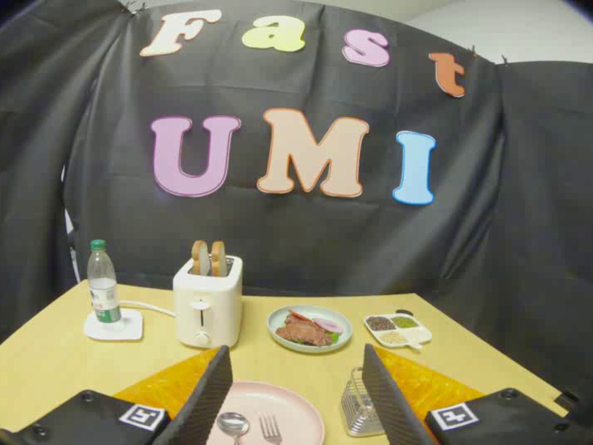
Input: Figure out whether the surface at (148,231) or the spoon at pixel (235,429) is nearer the camera. Reply in plain English.
Output: I'd say the spoon at pixel (235,429).
Input: Straight-line distance, the orange mat at pixel (167,386) to the pink plate at pixel (299,420)? Reply in plain English.
Output: 33.0 cm
Input: Which is closer: the pink plate at pixel (299,420), the orange mat at pixel (167,386)? Reply in plain English.
Output: The nearer one is the orange mat.
Input: depth from camera for the surface at (254,276)
Reply in plain English.
Output: Close to 88.5 cm.
Input: Estimate the distance between the camera and the white toaster at pixel (207,307). Reply in plain English.
Output: It's about 43.8 cm away.
Input: How far away from the viewer does the surface at (244,166) sit? Reply in plain English.
Output: I'd estimate 82.7 cm.
Input: Find the distance between the surface at (279,95) and the camera. Reply in plain English.
Output: Somewhere near 80.4 cm.
Input: How far away does the surface at (372,70) sit from the point where this was shot? Reply in plain English.
Output: Around 84.2 cm.
